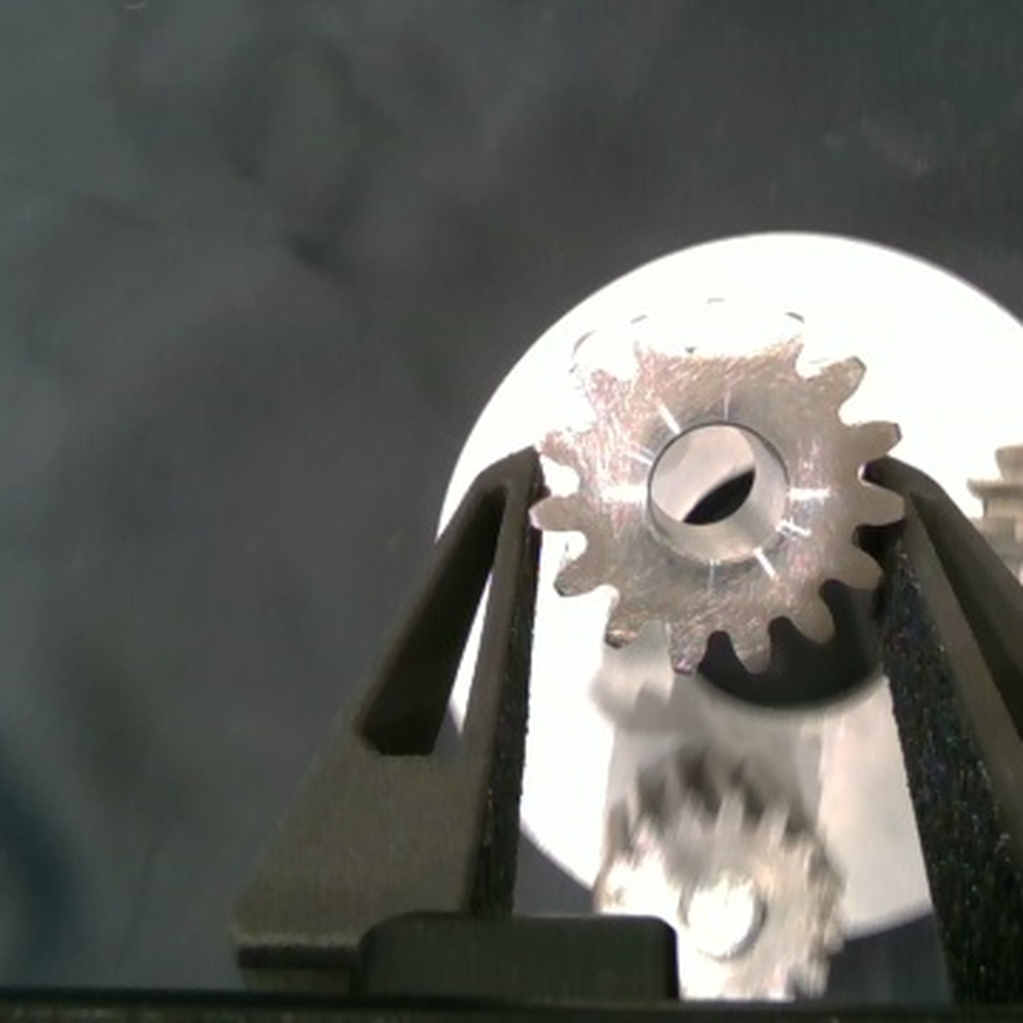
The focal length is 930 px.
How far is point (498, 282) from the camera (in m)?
0.18
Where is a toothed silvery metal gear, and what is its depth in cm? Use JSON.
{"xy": [714, 402], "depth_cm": 10.4}
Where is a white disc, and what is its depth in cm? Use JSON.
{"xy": [967, 382], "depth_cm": 17.9}
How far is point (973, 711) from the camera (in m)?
0.08
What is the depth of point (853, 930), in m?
0.18
